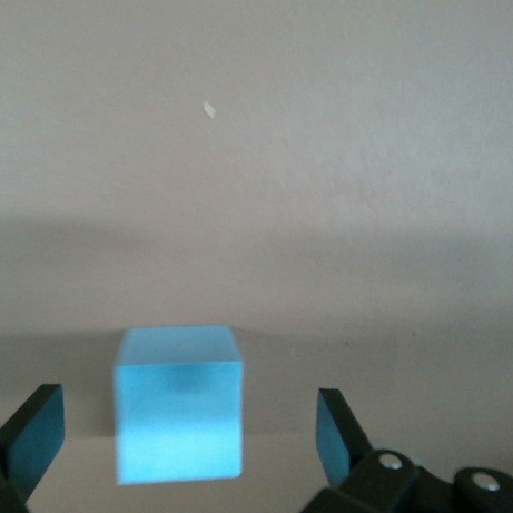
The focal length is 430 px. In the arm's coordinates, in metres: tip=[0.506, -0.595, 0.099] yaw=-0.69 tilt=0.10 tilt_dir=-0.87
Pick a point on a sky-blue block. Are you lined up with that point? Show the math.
Sky-blue block: at (178, 374)
Where the gripper would land: (188, 380)
Error right in the picture ≈ -0.005 m
Error up in the picture ≈ 0.003 m
Picture right, in the arm's axes = (cos(yaw), sin(yaw)) = (cos(-0.69), sin(-0.69)) = (0.771, -0.637)
Picture up, in the arm's axes = (-sin(yaw), cos(yaw)) = (0.637, 0.771)
Move = error right × picture right + error up × picture up = -0.005 × (0.771, -0.637) + 0.003 × (0.637, 0.771) = (-0.002, 0.005) m
Target = tip + move = (0.506, -0.595) + (-0.002, 0.005) = (0.504, -0.590) m
Distance to move = √((-0.002)² + 0.005²) = 0.005 m
Lined up (within 0.02 m)? 0.005 < 0.02, so yes
